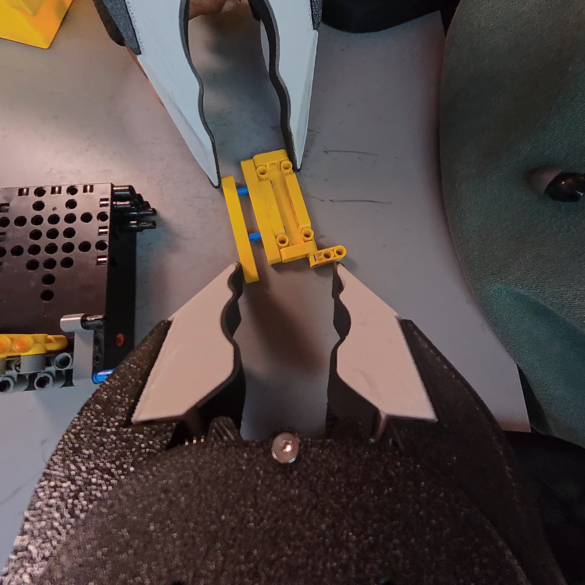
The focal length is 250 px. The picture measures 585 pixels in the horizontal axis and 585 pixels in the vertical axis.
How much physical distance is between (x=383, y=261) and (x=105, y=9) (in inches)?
7.27

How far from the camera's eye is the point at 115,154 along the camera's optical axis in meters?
0.16

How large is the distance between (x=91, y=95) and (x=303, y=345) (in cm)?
22.2

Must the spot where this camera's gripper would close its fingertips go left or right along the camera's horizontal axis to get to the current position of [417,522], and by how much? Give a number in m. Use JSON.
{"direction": "right", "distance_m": 0.021}

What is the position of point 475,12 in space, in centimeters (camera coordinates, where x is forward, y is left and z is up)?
(13.9, -10.4, 15.8)

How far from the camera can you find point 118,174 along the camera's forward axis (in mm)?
160

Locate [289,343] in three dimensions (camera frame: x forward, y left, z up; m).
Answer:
(0.148, 0.002, -0.031)

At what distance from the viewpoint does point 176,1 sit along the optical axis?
0.339 ft

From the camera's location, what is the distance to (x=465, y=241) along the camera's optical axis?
152 mm

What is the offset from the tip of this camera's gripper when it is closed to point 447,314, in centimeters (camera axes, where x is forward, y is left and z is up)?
(0.4, -9.8, -2.8)

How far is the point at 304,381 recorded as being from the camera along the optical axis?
0.475 ft

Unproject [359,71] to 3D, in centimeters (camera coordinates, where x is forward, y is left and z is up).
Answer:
(18.4, -5.1, 16.6)

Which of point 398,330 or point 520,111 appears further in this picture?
point 520,111

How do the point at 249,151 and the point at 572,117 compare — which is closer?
the point at 572,117

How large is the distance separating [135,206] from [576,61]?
0.22 m

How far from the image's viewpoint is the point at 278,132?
0.17 metres

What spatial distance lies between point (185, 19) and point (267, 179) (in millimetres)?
77

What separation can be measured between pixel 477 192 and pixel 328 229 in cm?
8.7

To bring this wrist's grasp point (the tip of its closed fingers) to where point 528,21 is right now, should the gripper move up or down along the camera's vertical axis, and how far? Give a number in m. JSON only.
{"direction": "up", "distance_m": 0.115}

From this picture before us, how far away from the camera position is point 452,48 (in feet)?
0.50

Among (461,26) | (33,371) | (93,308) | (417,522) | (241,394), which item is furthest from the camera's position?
(461,26)

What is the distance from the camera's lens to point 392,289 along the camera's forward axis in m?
0.16

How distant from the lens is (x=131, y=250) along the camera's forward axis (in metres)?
0.15

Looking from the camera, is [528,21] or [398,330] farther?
[528,21]

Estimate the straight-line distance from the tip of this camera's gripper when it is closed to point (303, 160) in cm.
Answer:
7.9

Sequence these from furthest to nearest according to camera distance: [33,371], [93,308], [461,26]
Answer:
[461,26] → [93,308] → [33,371]

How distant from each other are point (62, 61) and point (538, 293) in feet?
1.08
